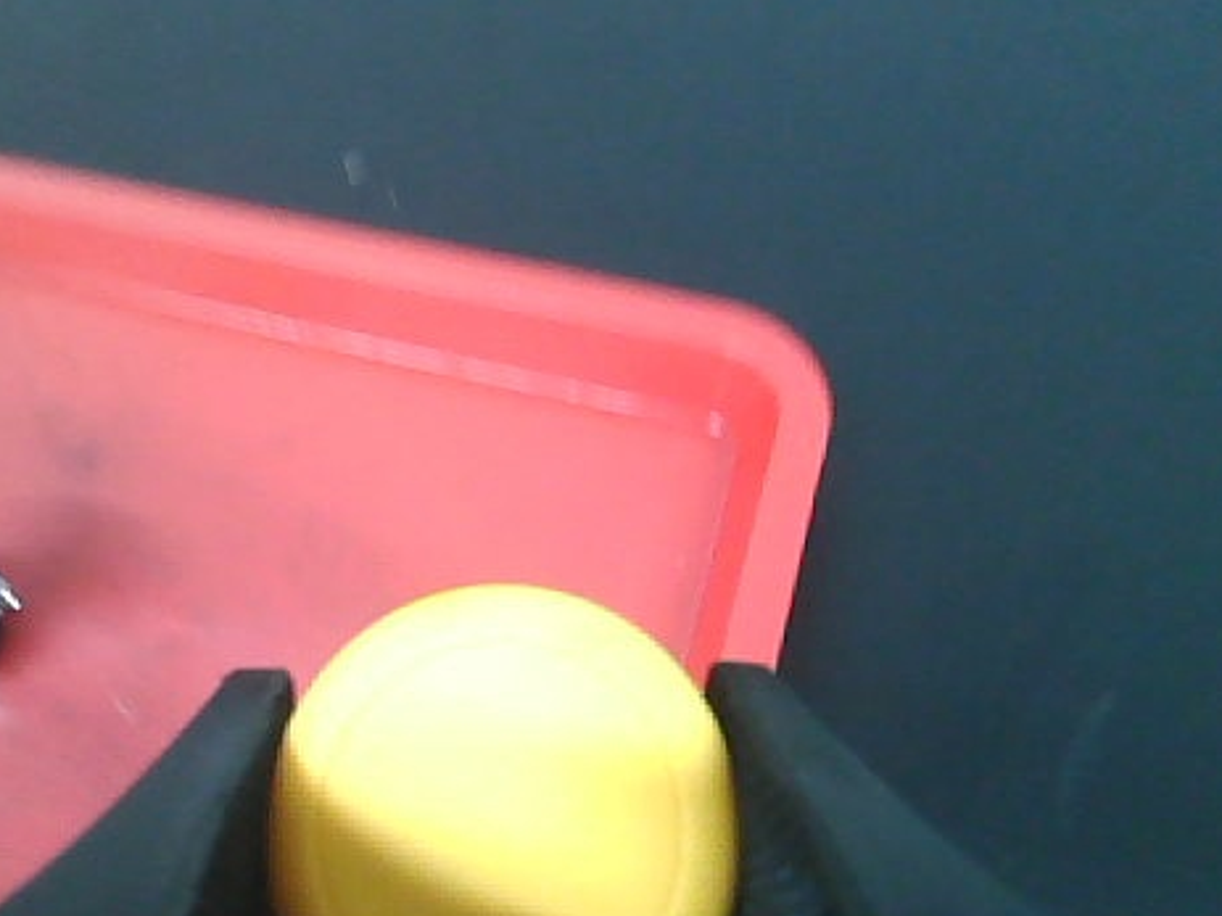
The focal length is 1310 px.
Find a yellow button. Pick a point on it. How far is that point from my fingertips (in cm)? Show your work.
Where the fingertips would meet: at (497, 766), depth: about 12.0 cm
Yellow button: at (502, 830), depth: about 9.2 cm
Forward = object depth - fingertip depth = 9.2 - 12.0 = -2.8 cm
Right of the fingertips: about 0.0 cm
Down from the fingertips: about -0.3 cm
Straight-line distance = sqrt(forward^2 + right^2 + down^2) = sqrt((-2.8)^2 + 0.0^2 + (-0.3)^2) = 2.8 cm
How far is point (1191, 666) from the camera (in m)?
0.357
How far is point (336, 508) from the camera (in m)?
0.401
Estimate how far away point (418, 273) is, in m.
0.405
